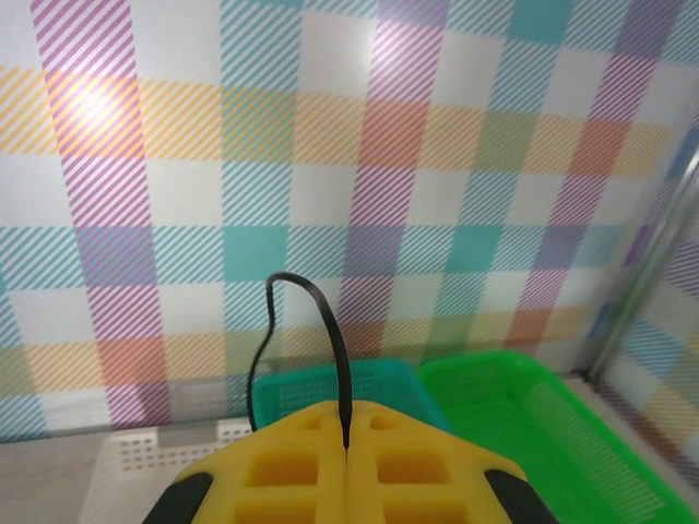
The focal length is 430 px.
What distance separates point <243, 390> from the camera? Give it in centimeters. approx. 71 cm
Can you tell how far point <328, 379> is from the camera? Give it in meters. approx. 0.69 m
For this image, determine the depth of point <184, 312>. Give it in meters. approx. 0.61 m
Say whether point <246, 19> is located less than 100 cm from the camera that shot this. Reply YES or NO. YES
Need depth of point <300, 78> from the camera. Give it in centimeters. approx. 50 cm
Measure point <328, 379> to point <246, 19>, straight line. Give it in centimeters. approx. 51 cm
